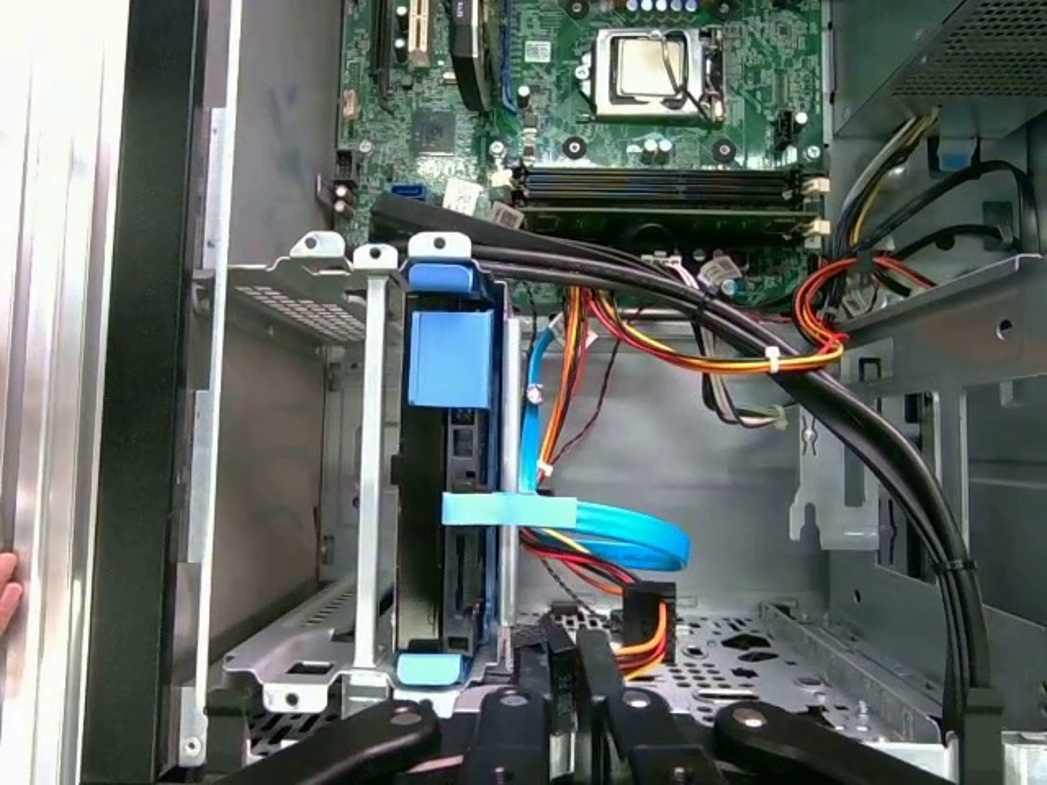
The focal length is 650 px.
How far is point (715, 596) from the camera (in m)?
0.322
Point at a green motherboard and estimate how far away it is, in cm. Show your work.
Pixel: (409, 131)
Endpoints: (339, 122), (822, 122)
Span in the image = 822 − 339 = 483 px
True span ≈ 24.4 cm
Depth = focal length × true span ÷ span in the image = 650 × 24.4 ÷ 483 = 32.8 cm
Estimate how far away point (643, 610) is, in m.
0.186
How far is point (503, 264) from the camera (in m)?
0.248
